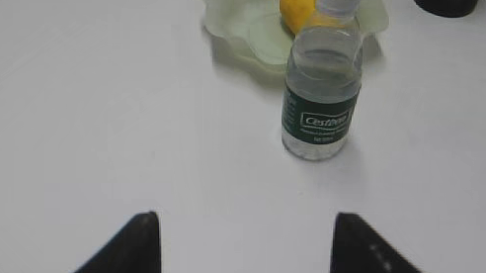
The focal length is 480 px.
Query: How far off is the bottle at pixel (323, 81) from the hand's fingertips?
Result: The bottle at pixel (323, 81) is 10.7 inches away.
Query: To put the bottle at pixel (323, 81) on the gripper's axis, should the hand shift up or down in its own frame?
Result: It's down in the gripper's frame.
